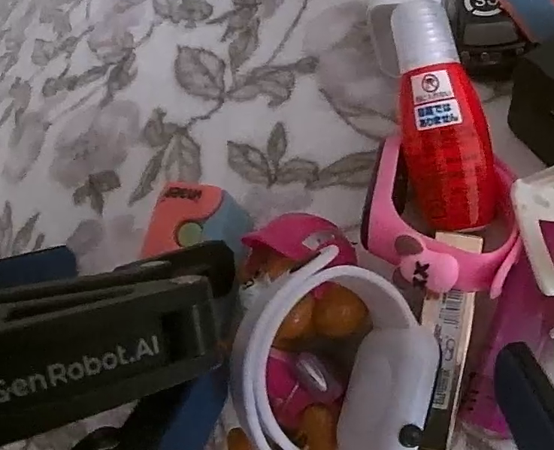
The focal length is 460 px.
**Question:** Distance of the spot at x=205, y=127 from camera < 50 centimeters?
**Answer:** Yes.

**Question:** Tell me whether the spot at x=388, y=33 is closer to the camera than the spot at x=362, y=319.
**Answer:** No.

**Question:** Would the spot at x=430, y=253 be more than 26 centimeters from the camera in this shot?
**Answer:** No.

